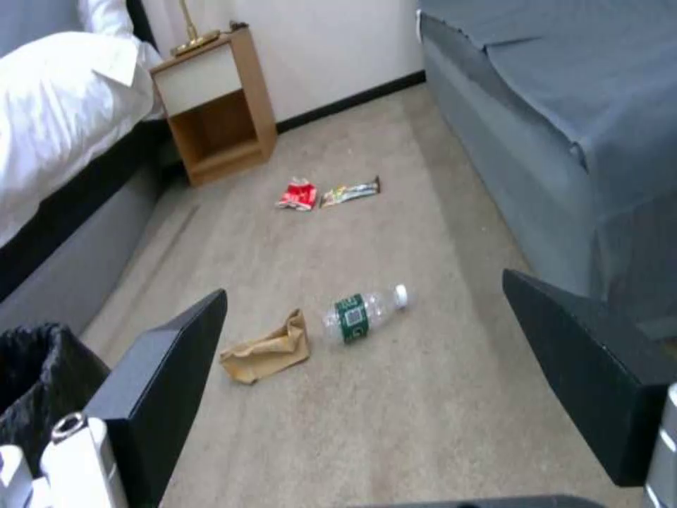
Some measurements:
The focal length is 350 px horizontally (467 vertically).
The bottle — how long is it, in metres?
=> 0.177
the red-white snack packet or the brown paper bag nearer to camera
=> brown paper bag
